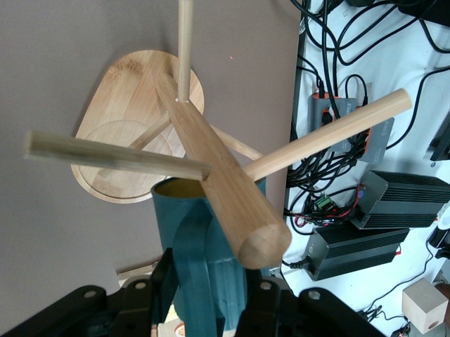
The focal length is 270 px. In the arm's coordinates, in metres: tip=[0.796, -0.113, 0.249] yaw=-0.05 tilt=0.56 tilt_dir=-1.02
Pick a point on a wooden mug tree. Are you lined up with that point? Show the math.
Wooden mug tree: pixel (256, 233)
Spot straight below the gripper: (210, 274)
Error right in the picture ≈ 0.010 m
Error up in the picture ≈ 0.065 m
Picture right, in the arm's axes = (cos(yaw), sin(yaw)) = (cos(-0.05), sin(-0.05)) = (0.999, -0.050)
Picture up, in the arm's axes = (-sin(yaw), cos(yaw)) = (0.050, 0.999)
Move = error right · picture right + error up · picture up = 0.010 · (0.999, -0.050) + 0.065 · (0.050, 0.999) = (0.013, 0.064) m
Target = tip + move = (0.796, -0.113) + (0.013, 0.064) = (0.809, -0.049) m
Distance to move = √(0.013² + 0.064²) = 0.065 m
Lined up (within 0.02 m)? 0.065 ≥ 0.02, so no
